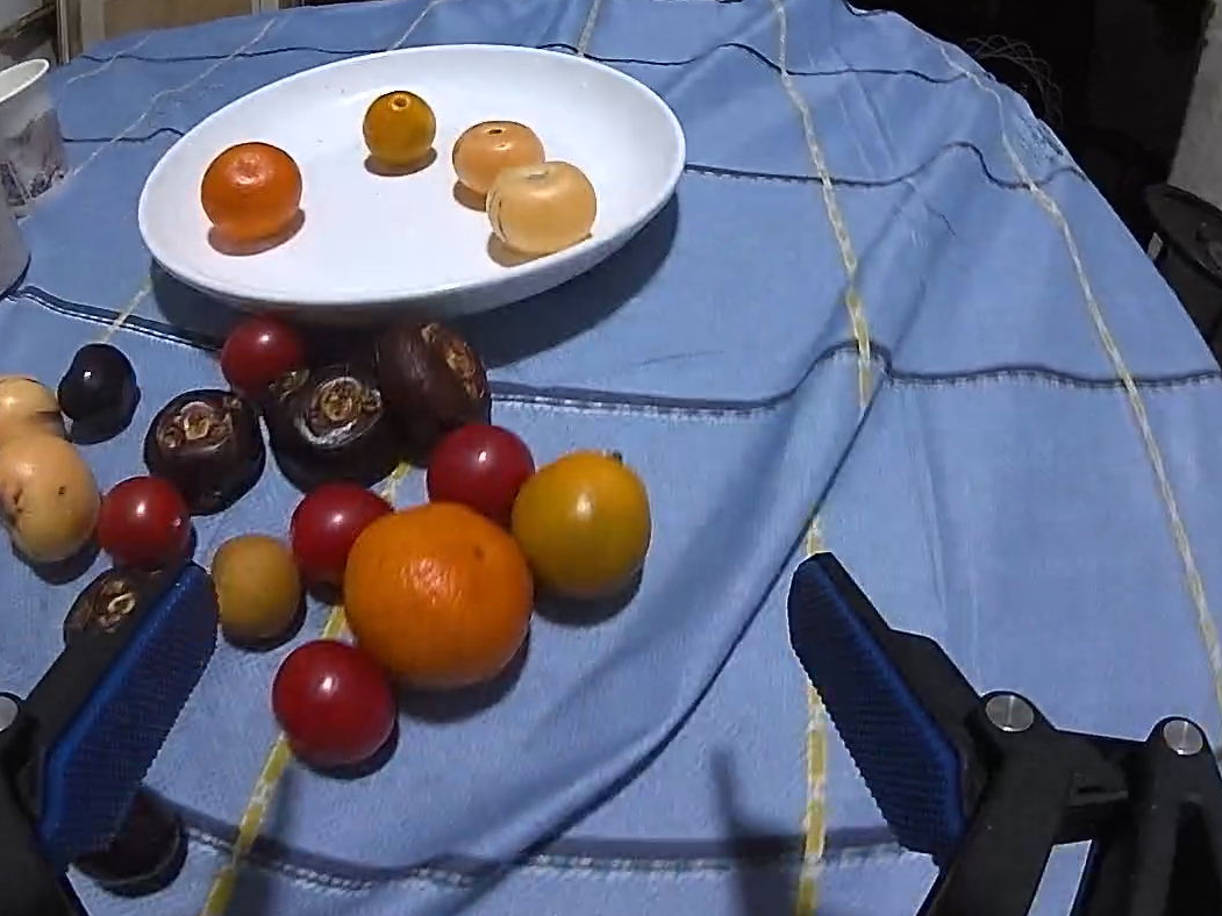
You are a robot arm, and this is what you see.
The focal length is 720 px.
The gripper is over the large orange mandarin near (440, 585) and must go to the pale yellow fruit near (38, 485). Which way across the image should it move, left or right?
Left.

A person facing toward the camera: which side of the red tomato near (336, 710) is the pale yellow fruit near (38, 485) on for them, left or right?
Right.

